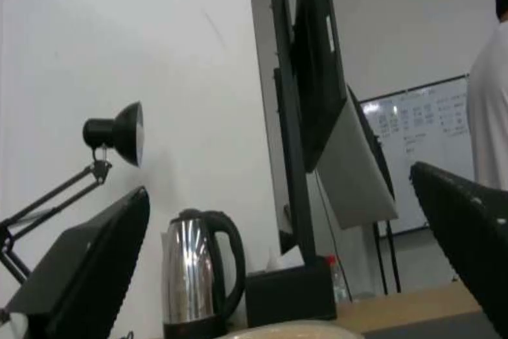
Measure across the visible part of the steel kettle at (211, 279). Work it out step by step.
Physical span ≈ 19.4 cm
Opposite edges: (162, 279), (244, 279)
Span in the image = 244 − 162 = 82 px
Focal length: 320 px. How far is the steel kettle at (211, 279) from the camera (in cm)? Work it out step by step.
Depth = focal length × physical span ÷ span in the image = 320 × 19.4 ÷ 82 = 75.7 cm
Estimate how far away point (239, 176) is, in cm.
88.6
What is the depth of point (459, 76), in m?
2.803
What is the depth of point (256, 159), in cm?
88.9
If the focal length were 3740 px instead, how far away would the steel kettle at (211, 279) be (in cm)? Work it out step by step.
Depth = focal length × physical span ÷ span in the image = 3740 × 19.4 ÷ 82 = 884.8 cm
